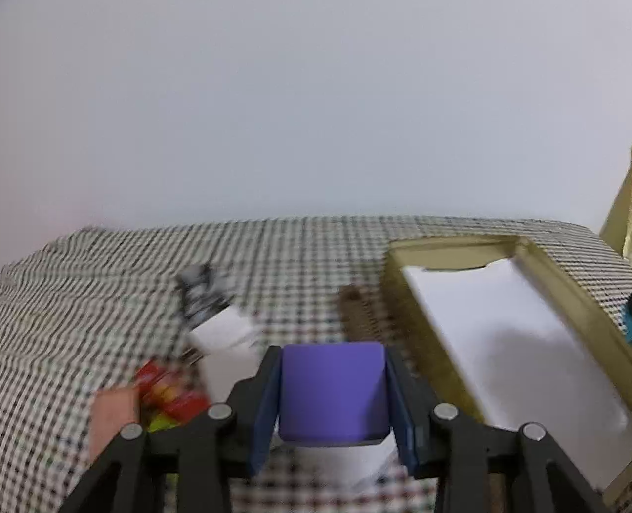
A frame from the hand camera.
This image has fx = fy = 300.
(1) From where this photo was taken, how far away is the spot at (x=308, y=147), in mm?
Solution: 388 mm.
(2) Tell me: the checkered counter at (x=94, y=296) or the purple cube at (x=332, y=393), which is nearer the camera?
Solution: The purple cube.
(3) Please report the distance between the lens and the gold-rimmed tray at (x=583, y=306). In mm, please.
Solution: 224 mm.
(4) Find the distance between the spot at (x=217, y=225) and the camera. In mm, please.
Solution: 395 mm.
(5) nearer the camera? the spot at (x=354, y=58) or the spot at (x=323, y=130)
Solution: The spot at (x=354, y=58).
